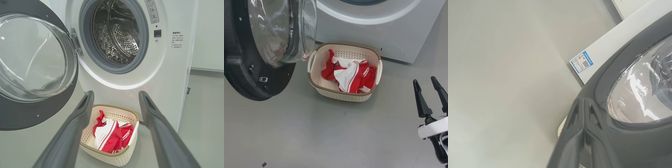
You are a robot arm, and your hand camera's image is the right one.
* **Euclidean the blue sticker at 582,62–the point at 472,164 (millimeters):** 471
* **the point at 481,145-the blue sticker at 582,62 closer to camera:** point at 481,145
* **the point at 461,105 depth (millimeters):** 484
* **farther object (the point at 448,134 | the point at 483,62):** point at 483,62
